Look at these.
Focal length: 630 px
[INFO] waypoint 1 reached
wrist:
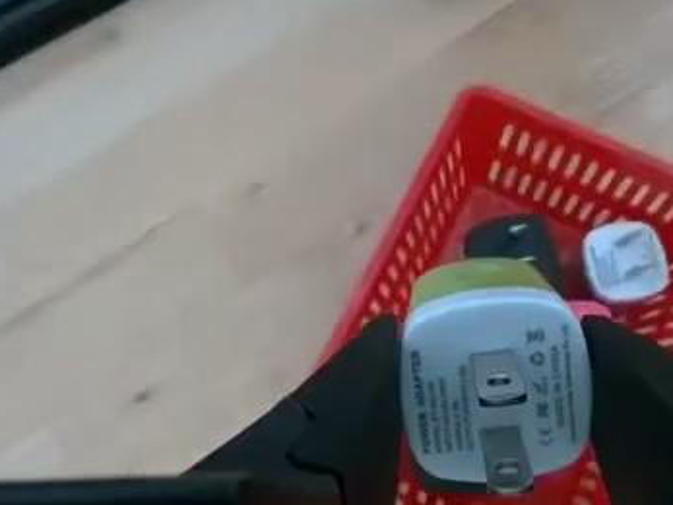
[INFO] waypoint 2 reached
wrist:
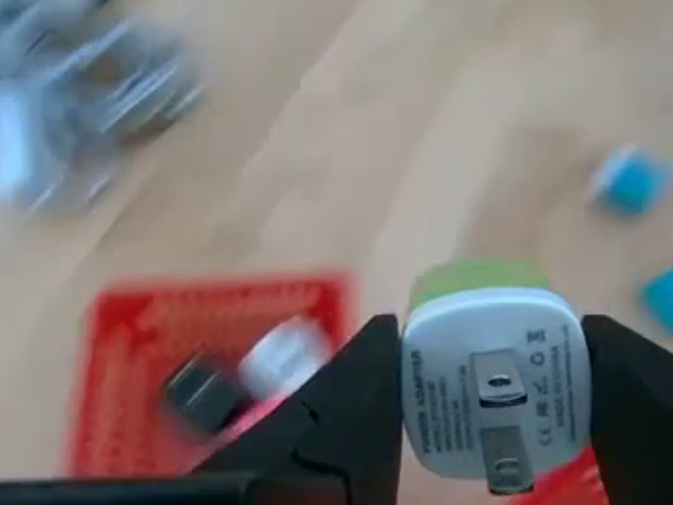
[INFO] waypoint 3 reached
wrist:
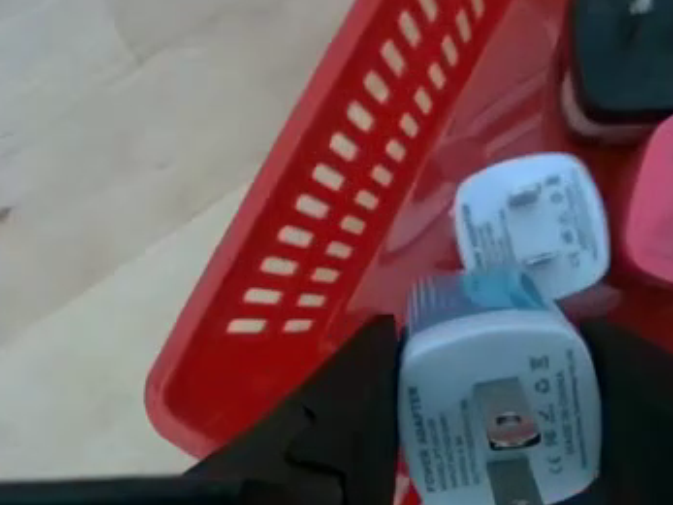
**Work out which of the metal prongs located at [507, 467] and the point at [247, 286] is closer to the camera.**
the metal prongs located at [507, 467]

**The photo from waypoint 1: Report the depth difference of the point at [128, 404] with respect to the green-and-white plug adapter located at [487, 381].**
0.176 m

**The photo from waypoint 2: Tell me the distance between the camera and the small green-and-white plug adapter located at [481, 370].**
0.090 m

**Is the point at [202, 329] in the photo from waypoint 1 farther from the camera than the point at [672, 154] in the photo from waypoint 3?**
yep

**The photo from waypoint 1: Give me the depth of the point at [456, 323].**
0.092 m

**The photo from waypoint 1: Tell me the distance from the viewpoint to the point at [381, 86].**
0.293 m

